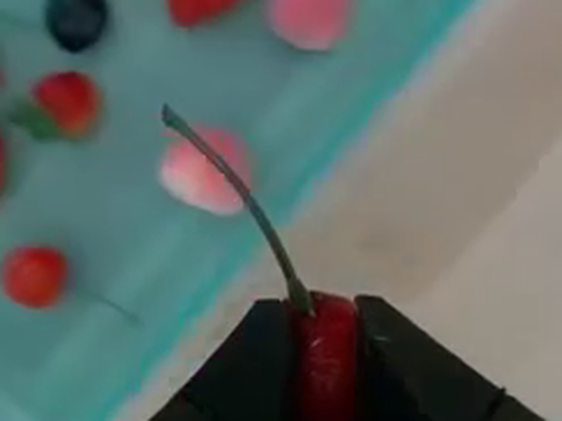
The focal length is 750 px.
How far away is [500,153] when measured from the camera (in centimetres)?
29.4

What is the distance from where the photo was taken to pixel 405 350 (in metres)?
0.088

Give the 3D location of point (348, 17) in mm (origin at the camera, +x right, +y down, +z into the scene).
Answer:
(25, -74, 290)

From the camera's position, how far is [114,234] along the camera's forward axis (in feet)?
0.968

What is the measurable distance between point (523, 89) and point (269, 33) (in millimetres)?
101

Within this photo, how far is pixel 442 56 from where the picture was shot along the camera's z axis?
0.294 meters

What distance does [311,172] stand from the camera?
295mm

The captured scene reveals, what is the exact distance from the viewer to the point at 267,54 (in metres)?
0.293

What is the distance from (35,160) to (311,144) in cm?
10.9

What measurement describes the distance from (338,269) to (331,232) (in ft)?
0.048

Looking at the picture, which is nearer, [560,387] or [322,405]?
[322,405]

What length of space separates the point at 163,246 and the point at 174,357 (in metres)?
0.044

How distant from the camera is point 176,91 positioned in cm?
29.4

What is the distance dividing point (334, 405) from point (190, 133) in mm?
206

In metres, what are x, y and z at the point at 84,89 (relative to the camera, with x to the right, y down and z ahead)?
(-0.076, -0.047, 0.285)

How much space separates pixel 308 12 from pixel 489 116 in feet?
0.266

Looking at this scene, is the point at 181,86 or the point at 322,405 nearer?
the point at 322,405

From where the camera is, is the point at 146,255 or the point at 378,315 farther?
the point at 146,255

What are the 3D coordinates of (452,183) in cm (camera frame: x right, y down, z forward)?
(6.6, -1.0, 29.4)

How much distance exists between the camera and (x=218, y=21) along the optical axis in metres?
0.293

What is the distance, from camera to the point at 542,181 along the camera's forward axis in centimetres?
29.4
